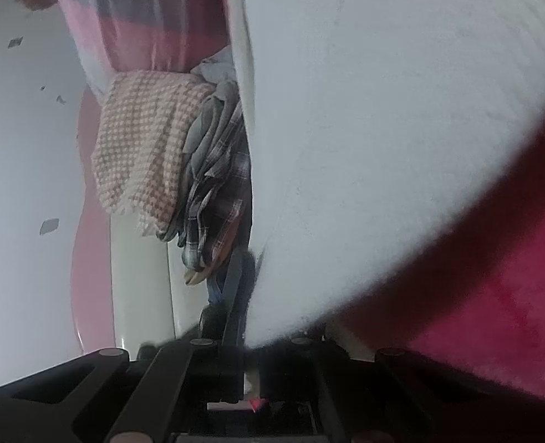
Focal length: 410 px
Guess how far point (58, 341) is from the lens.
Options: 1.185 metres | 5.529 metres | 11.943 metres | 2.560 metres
1.185 metres
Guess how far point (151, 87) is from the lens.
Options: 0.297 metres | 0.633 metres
0.633 metres
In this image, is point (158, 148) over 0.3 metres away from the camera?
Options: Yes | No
Yes
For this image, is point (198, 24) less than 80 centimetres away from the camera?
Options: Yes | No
Yes
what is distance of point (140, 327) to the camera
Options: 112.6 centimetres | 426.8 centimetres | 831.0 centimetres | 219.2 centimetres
112.6 centimetres
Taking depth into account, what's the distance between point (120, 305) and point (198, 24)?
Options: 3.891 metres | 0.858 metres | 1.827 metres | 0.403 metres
0.858 metres
